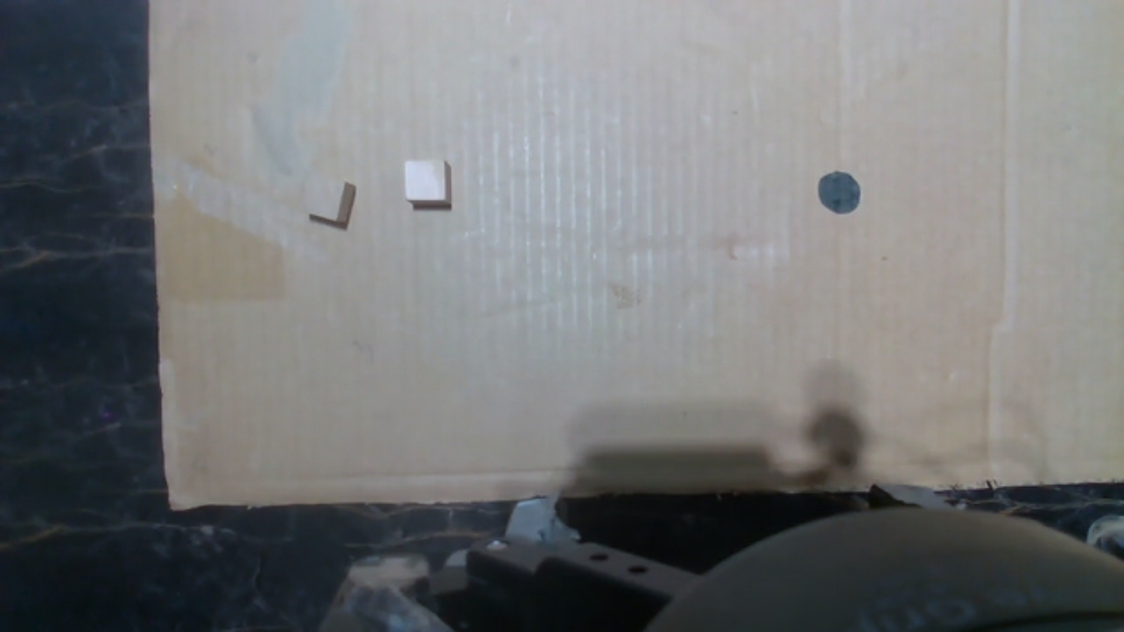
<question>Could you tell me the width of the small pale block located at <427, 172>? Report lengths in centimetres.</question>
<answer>Something like 2.1 centimetres.</answer>
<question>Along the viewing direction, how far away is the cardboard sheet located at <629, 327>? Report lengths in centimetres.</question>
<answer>Looks like 41.4 centimetres.</answer>
